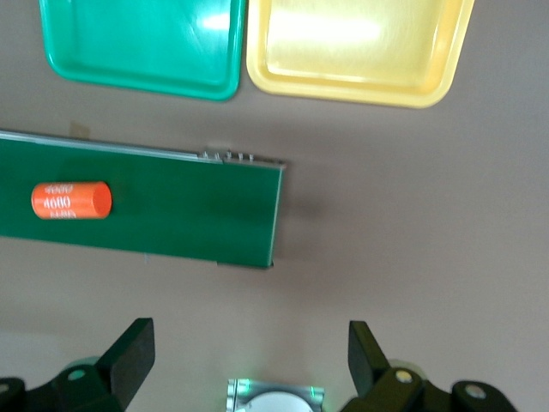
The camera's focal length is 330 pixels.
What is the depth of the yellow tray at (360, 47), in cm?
41.1
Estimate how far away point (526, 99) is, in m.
0.449
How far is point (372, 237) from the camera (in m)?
0.534
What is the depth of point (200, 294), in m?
0.588
